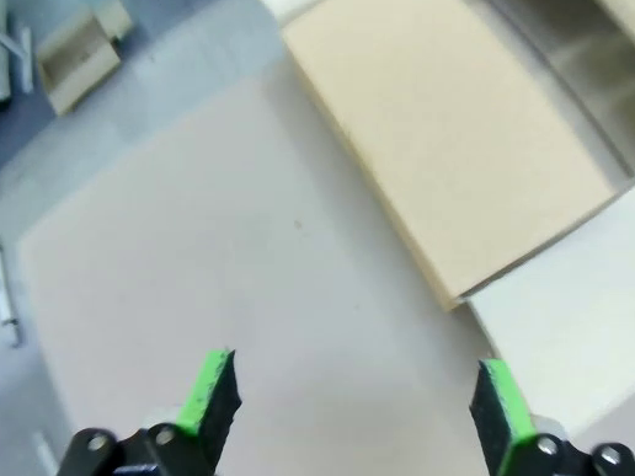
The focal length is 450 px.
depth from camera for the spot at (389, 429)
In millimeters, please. 350 millimeters
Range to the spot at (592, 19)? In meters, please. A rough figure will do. 0.39 meters
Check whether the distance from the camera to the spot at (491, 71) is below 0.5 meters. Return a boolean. true
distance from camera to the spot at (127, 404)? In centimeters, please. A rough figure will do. 40 centimeters
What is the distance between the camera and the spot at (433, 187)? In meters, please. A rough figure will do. 0.28 meters
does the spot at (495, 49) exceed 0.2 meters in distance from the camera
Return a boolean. true
